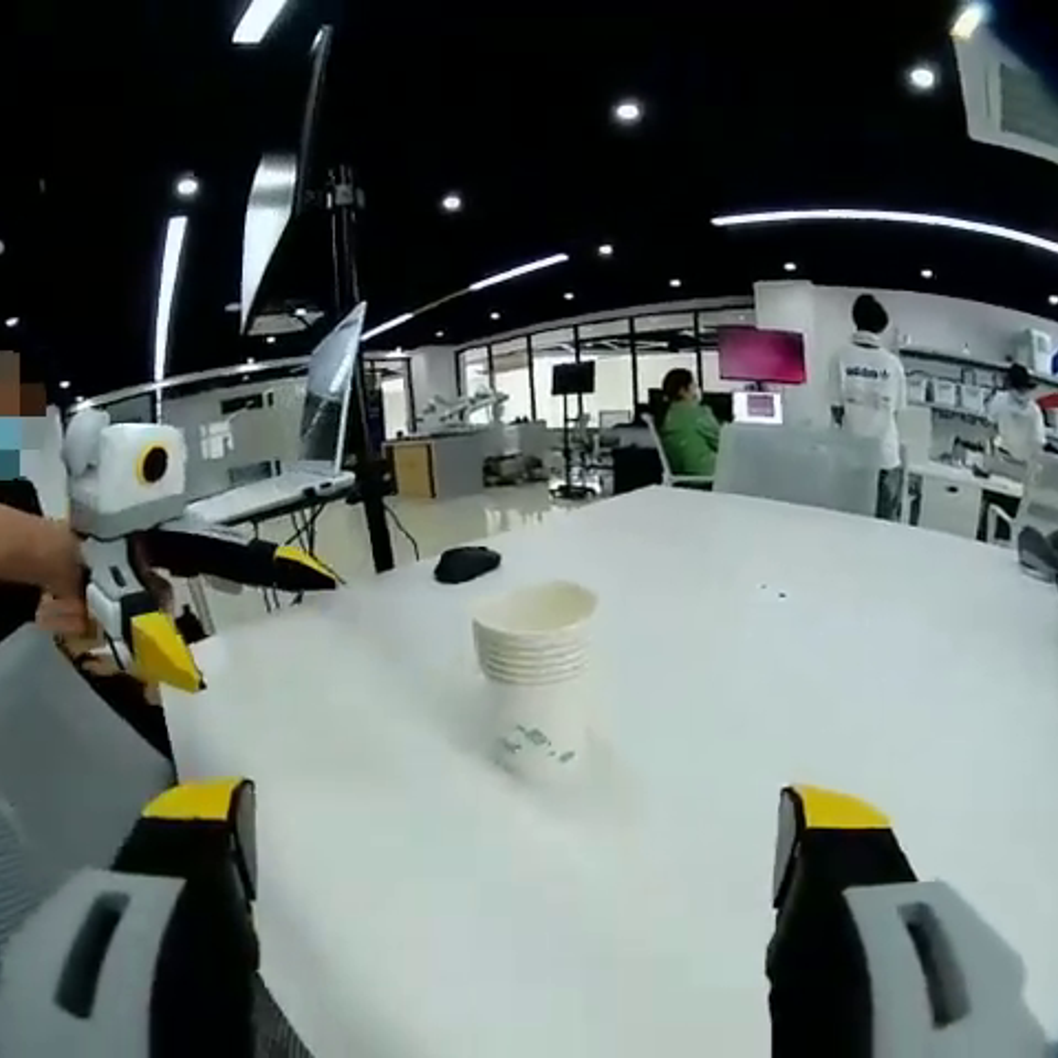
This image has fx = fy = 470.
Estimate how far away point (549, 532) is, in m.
0.838
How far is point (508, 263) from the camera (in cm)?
421.7
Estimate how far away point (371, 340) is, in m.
5.370
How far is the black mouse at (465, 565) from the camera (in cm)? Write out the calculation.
True size ≈ 8.7 cm
Edge pixels: (437, 565), (499, 565)
Size in the image = 499 - 437 = 62 px
Distance = focal length × true size / size in the image = 470 × 8.7 / 62 = 66.0 cm
